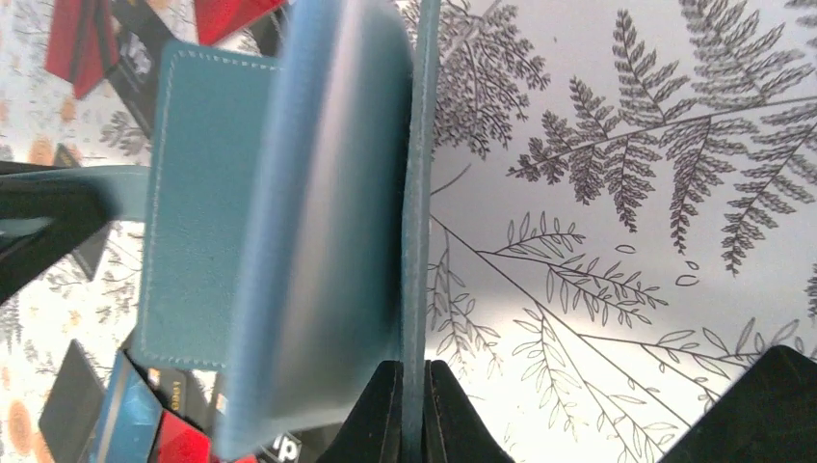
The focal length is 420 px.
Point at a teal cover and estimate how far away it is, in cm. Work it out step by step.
Position in the image: (214, 82)
Edges: (146, 201), (246, 218)
Span in the image = √((246 − 146)² + (218 − 201)²) = 101 px
Real span ≈ 2.4 cm
Distance from the camera = focal length × real span / span in the image = 420 × 2.4 / 101 = 10.0 cm
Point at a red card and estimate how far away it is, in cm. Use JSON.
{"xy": [220, 23], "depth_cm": 19.7}
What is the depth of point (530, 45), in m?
0.129
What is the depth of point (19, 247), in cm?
12.9
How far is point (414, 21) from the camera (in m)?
0.144
